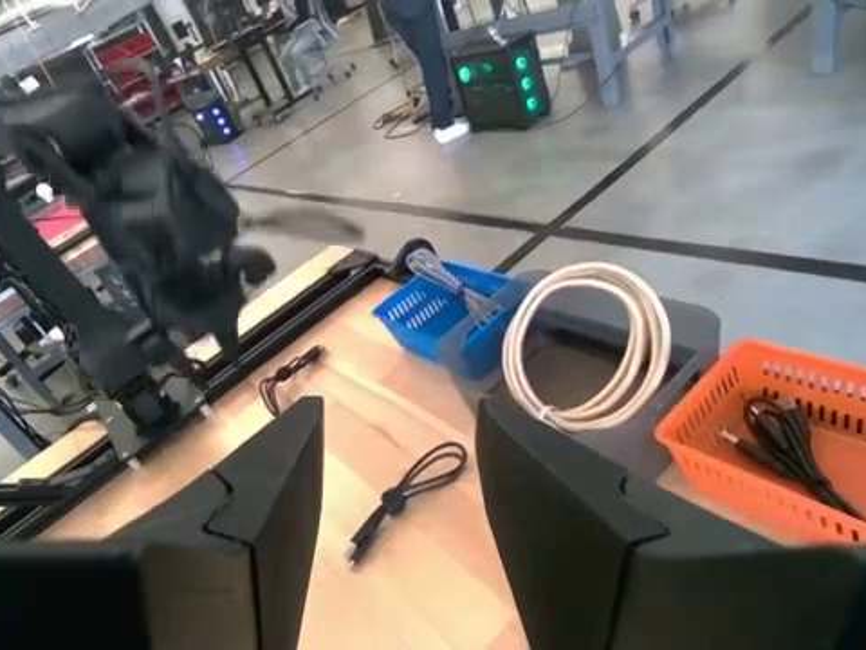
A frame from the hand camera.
What lateral offset do the fingertips have to make up to be aligned with the orange basket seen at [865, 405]? No need to be exact.
Answer: Approximately 13 inches to the right.
Would the gripper still be short of the orange basket after advancing 4 inches in the direction it points? Write 1 for yes and 0 for no.
Answer: 1
